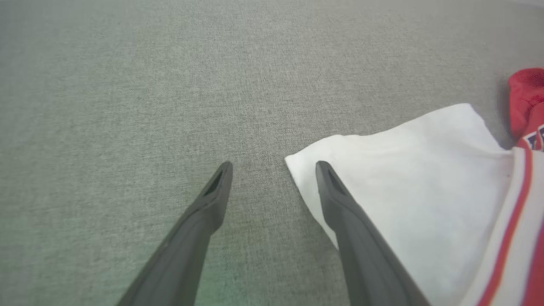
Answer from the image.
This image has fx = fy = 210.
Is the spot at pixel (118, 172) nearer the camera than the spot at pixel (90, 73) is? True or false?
true
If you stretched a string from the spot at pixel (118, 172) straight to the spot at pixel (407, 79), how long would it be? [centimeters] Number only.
22.0
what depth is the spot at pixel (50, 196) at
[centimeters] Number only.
10.6
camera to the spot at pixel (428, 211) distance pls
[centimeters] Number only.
11.3
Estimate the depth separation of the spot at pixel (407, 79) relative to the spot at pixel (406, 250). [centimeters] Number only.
6.4
